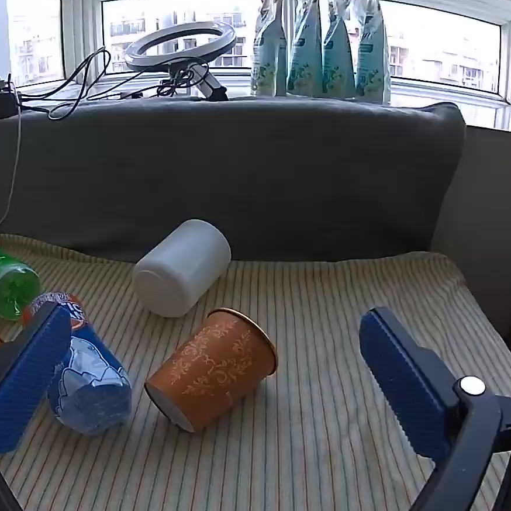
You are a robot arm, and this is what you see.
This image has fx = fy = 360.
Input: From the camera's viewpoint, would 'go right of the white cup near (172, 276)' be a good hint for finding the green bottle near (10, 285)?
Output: No.
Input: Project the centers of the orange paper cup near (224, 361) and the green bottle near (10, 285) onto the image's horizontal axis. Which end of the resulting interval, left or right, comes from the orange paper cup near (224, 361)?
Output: Right.
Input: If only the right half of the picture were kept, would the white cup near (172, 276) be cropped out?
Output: Yes.
